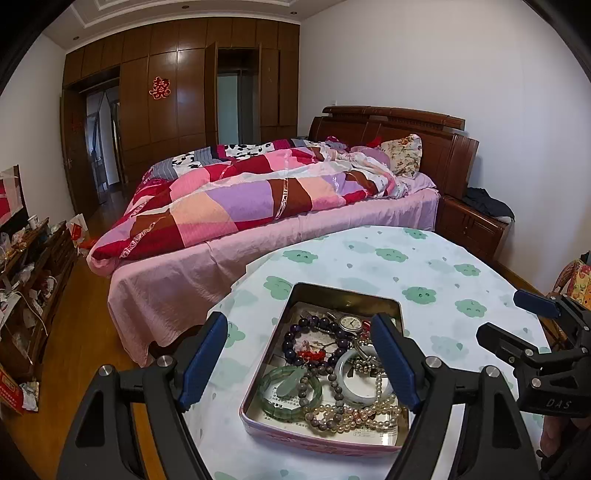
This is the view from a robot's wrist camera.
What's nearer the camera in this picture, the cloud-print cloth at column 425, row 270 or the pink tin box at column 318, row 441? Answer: the pink tin box
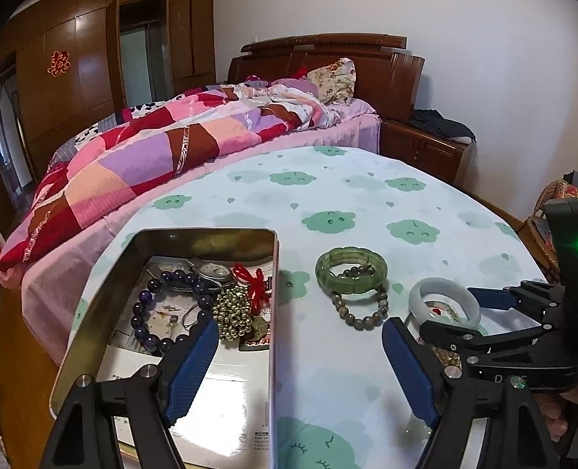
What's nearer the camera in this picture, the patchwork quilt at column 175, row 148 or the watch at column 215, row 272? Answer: the watch
